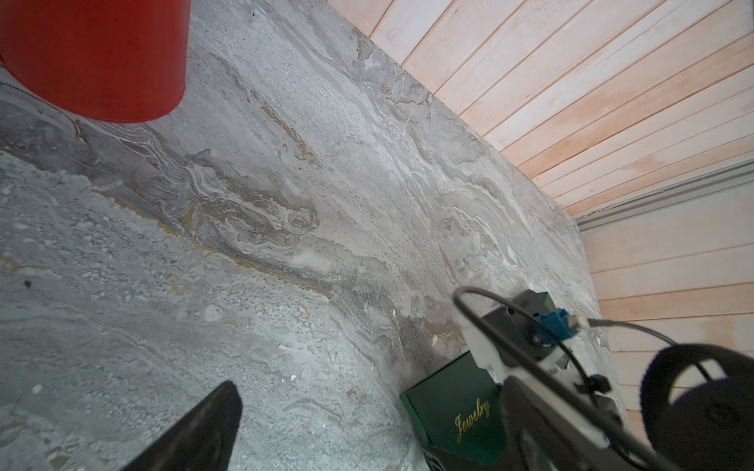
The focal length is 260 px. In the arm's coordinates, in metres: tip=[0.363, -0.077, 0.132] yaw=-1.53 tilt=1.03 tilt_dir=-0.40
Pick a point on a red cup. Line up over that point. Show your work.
Red cup: at (98, 54)
Spot straight below the gripper: (271, 379)
Gap right in the image ~ -0.126 m
Gap up in the image ~ 0.145 m
Image right, in the arm's axes = (cos(yaw), sin(yaw)) = (cos(-1.53), sin(-1.53)) = (0.041, -0.999)
Image up, in the arm's axes = (-sin(yaw), cos(yaw)) = (0.999, 0.041)
Move = gap right * image right + gap up * image up = -0.126 * (0.041, -0.999) + 0.145 * (0.999, 0.041) = (0.140, 0.132) m
New position = tip + move = (0.363, -0.077) + (0.140, 0.132) = (0.503, 0.055) m
Distance to move = sqrt(0.140**2 + 0.132**2) = 0.192 m
Lined up before the move (within 0.02 m)? 0.192 >= 0.02, so no
